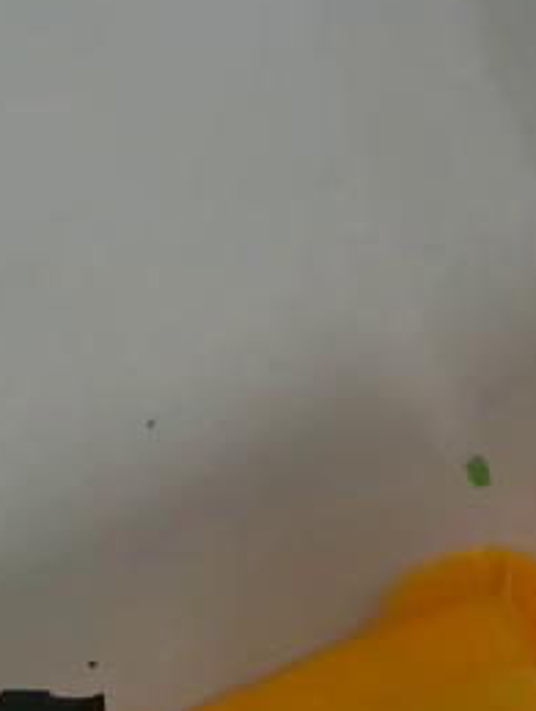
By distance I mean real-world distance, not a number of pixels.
1. What's the length of the vector from the spot at (81, 303) to the spot at (9, 319)? Tell me briefly.
0.7 in or so.
2. Quick one: depth of the spot at (298, 157)? Tell me briefly.
Maybe 9.8 in.
3. Find the depth of the spot at (388, 657). Tell me briefly.
10.5 in or so.
4. Work out how far the spot at (248, 369) is from the spot at (298, 157). Tell me briefly.
Around 2.1 in, point to point.
5. Tell me how far into the scene the spot at (81, 303) sits, measured from the camera. Tell me briefly.
I'd say 10.4 in.
6. What's the distance to the spot at (78, 391) from the camera position? Tell me briefly.
10.7 in.
7. What's the camera depth reading for the spot at (339, 253)? Tell me briefly.
The camera is 10.1 in from the spot at (339, 253).
8. Report the depth value at the spot at (9, 319). Tell me briefly.
10.5 in from the camera.
